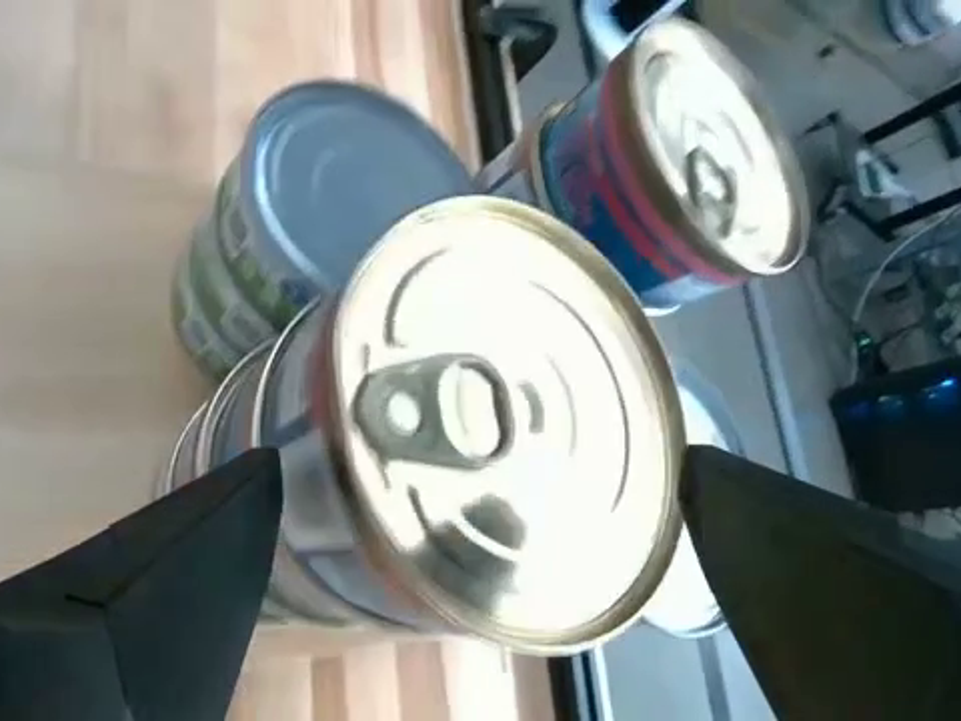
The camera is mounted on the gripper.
Input: Self-check: in my camera frame, up or down to aim at the can @ x=671, y=173?
Output: up
Input: How far do the arm's fingertips sit from the silver lid @ x=507, y=401 in meters? Leave out the unit.
Output: 0.016
Input: Is the gripper currently to the right of the can @ x=671, y=173, so that it must move left?
Output: no
Input: Determine the axial distance between the fingertips and the can @ x=671, y=173. I need it in meters. Leave out the unit.
Output: 0.095
